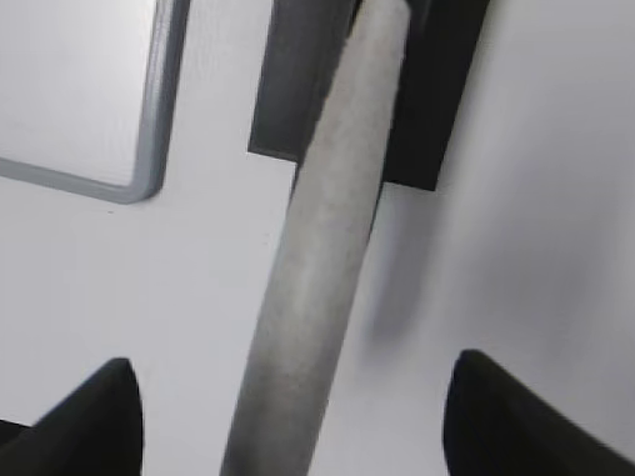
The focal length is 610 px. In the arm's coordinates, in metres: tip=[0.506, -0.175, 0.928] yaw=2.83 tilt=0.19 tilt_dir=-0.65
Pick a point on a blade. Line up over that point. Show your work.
Blade: pixel (311, 289)
Spot straight below the gripper: (295, 405)
Offset right in the image ≈ 0.003 m
Offset up in the image ≈ 0.024 m
Image right, in the arm's axes = (cos(yaw), sin(yaw)) = (cos(2.83), sin(2.83)) = (-0.952, 0.307)
Image up, in the arm's axes = (-sin(yaw), cos(yaw)) = (-0.307, -0.952)
Move = offset right × image right + offset up × image up = 0.003 × (-0.952, 0.307) + 0.024 × (-0.307, -0.952) = (-0.010, -0.022) m
Target = tip + move = (0.506, -0.175) + (-0.010, -0.022) = (0.496, -0.197) m
Length of the move = √((-0.010)² + (-0.022)²) = 0.024 m
Already lined up (within 0.02 m)? 0.024 ≥ 0.02, so no
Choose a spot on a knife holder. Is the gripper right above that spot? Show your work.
Knife holder: pixel (438, 100)
Spot straight below the gripper: (295, 405)
Offset right in the image ≈ 0.032 m
Offset up in the image ≈ 0.046 m
Image right, in the arm's axes = (cos(yaw), sin(yaw)) = (cos(2.83), sin(2.83)) = (-0.952, 0.307)
Image up, in the arm's axes = (-sin(yaw), cos(yaw)) = (-0.307, -0.952)
Move = offset right × image right + offset up × image up = 0.032 × (-0.952, 0.307) + 0.046 × (-0.307, -0.952) = (-0.045, -0.034) m
Target = tip + move = (0.506, -0.175) + (-0.045, -0.034) = (0.461, -0.209) m
Length of the move = √((-0.045)² + (-0.034)²) = 0.056 m
Lined up (within 0.02 m)? 0.056 ≥ 0.02, so no
